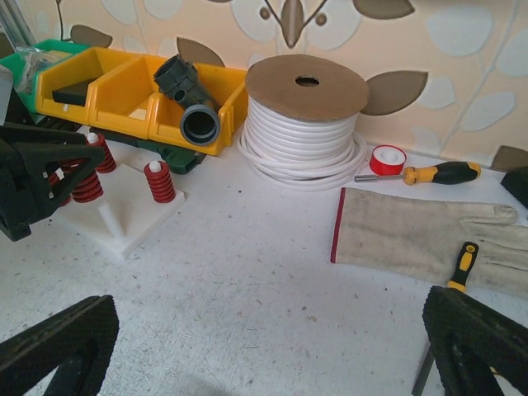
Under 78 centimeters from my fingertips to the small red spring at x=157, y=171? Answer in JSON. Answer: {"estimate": true}
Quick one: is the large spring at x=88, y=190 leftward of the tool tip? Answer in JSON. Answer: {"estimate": true}
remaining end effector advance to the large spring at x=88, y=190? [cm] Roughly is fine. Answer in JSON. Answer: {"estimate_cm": 22}
